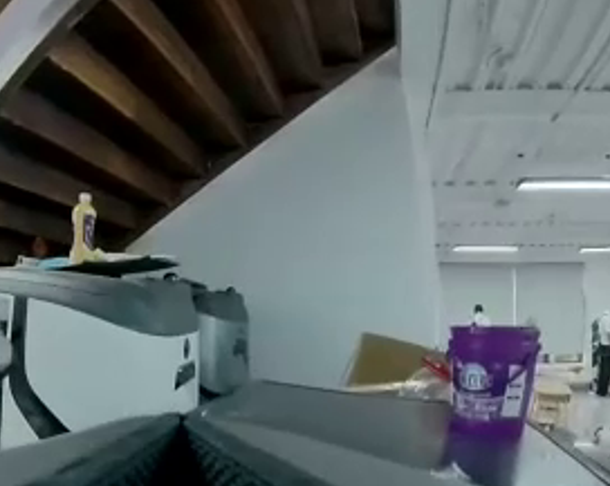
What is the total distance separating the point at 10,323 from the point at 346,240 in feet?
4.857

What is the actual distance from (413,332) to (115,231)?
5.621 ft

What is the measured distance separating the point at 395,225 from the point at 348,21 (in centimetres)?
101.2

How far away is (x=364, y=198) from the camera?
5.838 ft

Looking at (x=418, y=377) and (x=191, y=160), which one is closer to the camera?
(x=418, y=377)

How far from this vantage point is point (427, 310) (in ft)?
5.450

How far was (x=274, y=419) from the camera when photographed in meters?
0.532

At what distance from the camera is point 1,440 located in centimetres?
42.5

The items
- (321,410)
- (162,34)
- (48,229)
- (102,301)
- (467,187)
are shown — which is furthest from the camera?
(467,187)

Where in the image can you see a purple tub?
[492,381]

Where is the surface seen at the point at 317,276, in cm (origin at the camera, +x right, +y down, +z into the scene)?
(6.3, 16.4, 170.7)

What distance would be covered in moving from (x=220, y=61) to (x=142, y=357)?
4.242ft

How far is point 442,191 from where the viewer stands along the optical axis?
13.530 feet

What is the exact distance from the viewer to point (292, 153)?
1860 millimetres

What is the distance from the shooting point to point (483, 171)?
144.13 inches

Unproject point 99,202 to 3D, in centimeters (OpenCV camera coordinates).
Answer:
(-106.3, -22.6, 155.4)

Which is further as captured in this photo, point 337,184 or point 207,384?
point 337,184

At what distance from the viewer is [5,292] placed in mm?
503
